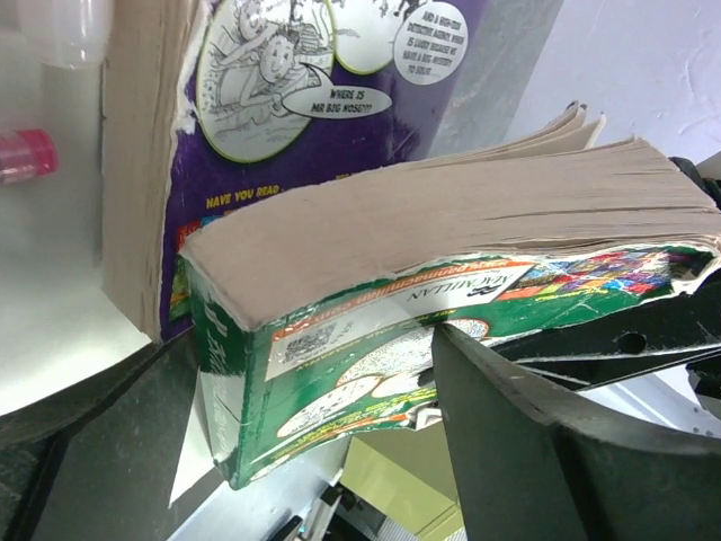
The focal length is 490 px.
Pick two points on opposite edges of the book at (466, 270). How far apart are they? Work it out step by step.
Actual span: about 13.5 cm
Opposite edges: (200, 361), (702, 191)
Apparent span = sqrt((702 - 200)^2 + (361 - 191)^2) = 530 px
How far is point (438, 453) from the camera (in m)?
0.738
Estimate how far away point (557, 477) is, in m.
0.072
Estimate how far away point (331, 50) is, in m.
0.123
